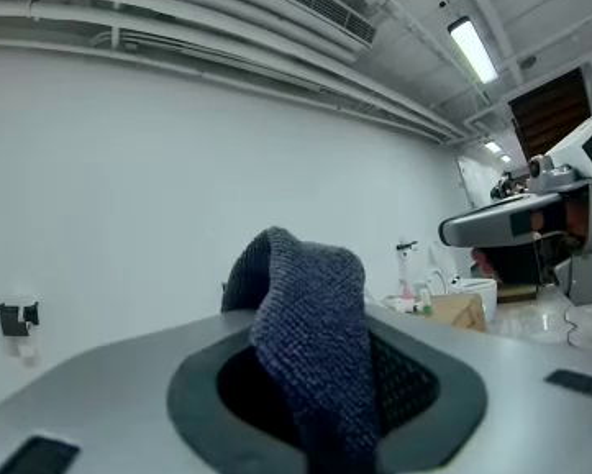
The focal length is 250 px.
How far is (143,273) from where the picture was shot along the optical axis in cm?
120.0

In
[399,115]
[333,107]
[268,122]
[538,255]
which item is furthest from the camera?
[399,115]

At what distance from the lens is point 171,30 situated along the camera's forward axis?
1024 millimetres

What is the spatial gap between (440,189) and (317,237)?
8.635 feet

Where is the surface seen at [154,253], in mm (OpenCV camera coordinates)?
(-739, 107, 1245)

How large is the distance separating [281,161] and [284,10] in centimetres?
104.9

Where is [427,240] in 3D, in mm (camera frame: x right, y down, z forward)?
(1599, 86, 2823)

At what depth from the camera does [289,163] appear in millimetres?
1831

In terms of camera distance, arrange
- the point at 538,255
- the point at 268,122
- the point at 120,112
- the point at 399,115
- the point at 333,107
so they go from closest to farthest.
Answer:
1. the point at 538,255
2. the point at 120,112
3. the point at 268,122
4. the point at 333,107
5. the point at 399,115

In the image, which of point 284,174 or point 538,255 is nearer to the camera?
point 538,255

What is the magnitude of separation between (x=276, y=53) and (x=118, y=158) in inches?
48.11

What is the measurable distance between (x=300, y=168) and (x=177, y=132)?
93.7cm

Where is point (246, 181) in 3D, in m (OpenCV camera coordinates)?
(-0.331, -0.363, 1.605)

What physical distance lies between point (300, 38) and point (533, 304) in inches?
140.62

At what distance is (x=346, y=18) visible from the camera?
1.247 meters

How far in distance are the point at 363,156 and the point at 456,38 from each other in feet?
4.581

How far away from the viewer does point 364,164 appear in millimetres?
2366

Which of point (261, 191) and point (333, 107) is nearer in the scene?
point (261, 191)

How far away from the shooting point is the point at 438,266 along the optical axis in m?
2.672

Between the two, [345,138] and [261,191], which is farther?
[345,138]

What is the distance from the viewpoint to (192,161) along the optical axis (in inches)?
55.64

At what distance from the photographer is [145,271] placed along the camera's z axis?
120.4 centimetres

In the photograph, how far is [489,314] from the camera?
2.125 meters
